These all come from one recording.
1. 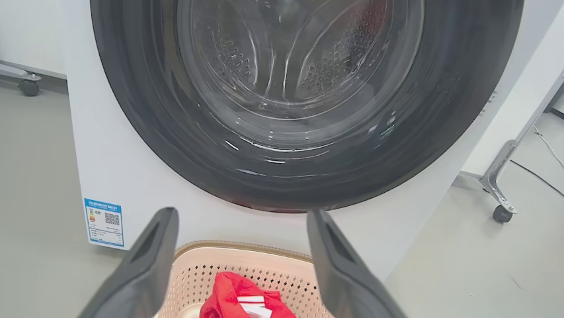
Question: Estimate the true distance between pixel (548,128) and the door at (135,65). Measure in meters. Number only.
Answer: 3.112

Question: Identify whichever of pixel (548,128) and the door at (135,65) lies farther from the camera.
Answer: pixel (548,128)

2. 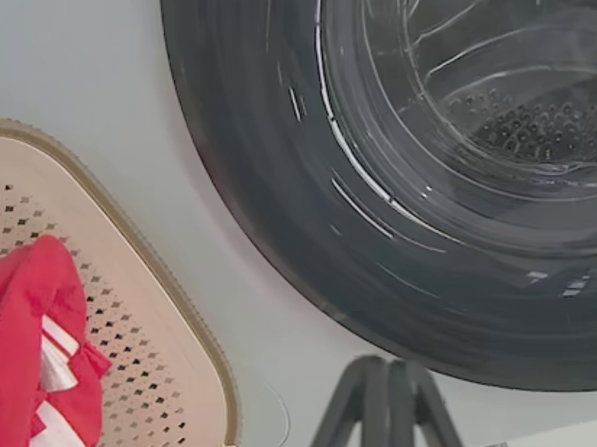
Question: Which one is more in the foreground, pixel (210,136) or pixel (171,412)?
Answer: pixel (210,136)

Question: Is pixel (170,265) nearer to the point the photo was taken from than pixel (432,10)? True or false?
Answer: false

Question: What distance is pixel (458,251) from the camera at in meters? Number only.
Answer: 0.488

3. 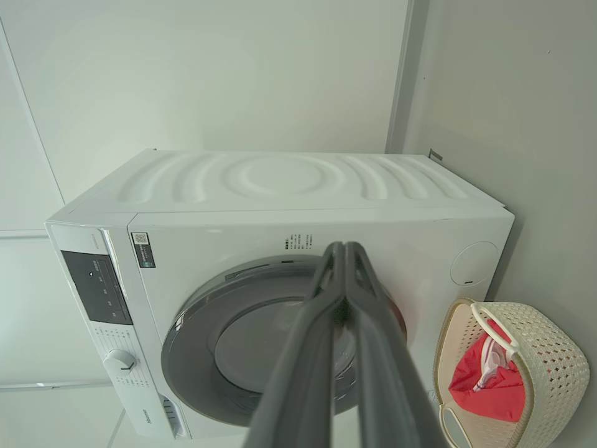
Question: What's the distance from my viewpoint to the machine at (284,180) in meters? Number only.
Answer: 0.645

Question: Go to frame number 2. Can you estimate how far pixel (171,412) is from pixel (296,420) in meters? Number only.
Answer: 0.111

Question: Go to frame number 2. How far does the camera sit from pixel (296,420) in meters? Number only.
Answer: 0.618

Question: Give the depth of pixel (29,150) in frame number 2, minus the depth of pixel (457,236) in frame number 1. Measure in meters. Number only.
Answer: -0.521

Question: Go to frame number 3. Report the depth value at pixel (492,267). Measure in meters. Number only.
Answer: 0.588

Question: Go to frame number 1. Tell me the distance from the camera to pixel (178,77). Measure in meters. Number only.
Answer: 0.437

